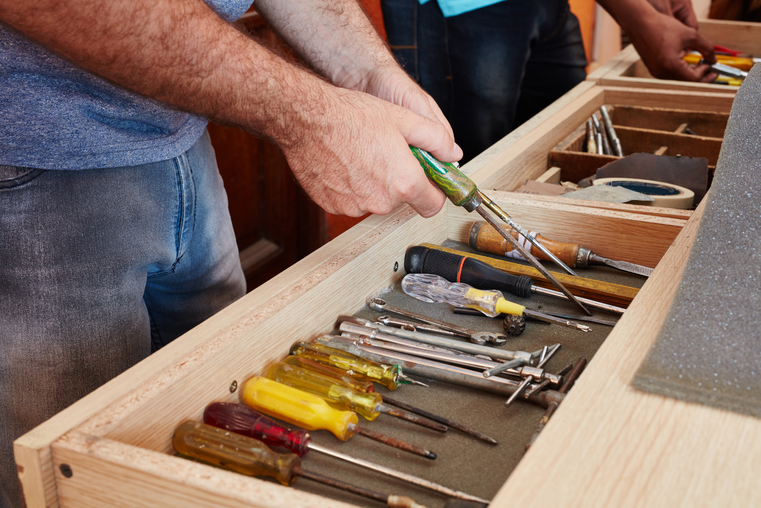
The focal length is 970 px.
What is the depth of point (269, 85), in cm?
82.5
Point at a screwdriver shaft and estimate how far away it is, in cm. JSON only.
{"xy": [395, 473], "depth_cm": 69.0}
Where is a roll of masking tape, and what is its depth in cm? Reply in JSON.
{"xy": [654, 191], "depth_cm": 115.2}
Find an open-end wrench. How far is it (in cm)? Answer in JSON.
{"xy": [438, 323], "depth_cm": 87.5}
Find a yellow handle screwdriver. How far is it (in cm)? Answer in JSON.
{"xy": [313, 413], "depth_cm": 73.8}
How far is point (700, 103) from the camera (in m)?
1.520
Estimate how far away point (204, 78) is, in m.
0.791
